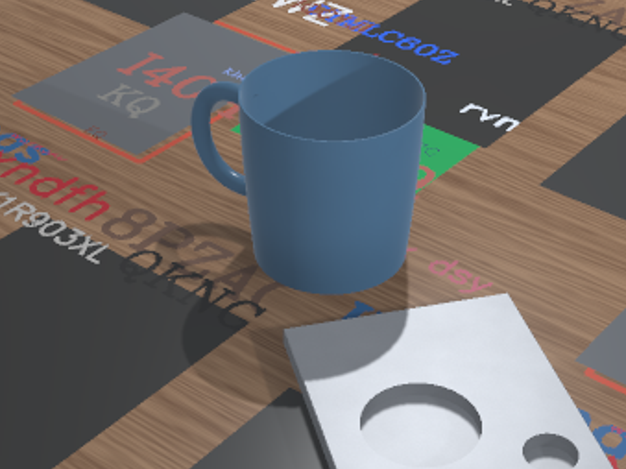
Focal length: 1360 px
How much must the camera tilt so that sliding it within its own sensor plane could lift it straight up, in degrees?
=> ~35°
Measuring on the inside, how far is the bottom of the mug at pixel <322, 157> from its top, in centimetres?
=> ~8.6 cm
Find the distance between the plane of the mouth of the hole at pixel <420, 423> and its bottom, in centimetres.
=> ~0.7 cm
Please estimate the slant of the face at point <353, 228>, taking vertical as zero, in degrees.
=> ~4°
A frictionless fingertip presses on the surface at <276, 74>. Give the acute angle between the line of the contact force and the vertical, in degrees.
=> ~89°
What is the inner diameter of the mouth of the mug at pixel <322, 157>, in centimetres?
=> ~8.8 cm
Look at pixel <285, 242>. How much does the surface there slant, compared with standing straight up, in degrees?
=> ~5°
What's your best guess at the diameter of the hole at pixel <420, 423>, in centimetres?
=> ~5.3 cm
